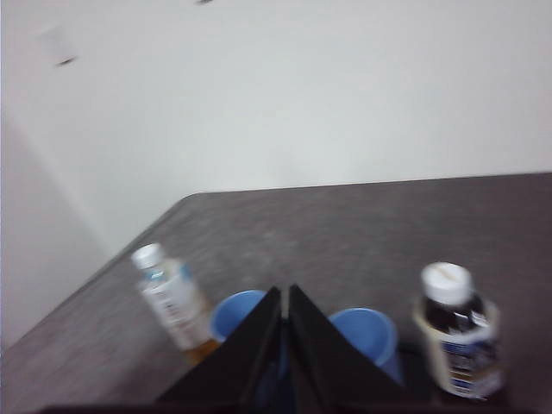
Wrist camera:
1. Depth reading at the point at <462, 370>?
30.6 centimeters
2. Quick one: depth of the point at <183, 90>?
92.7 centimeters
3. For the point at <511, 147> and the point at <245, 373>, whose distance to the camera is larger?
The point at <511, 147>
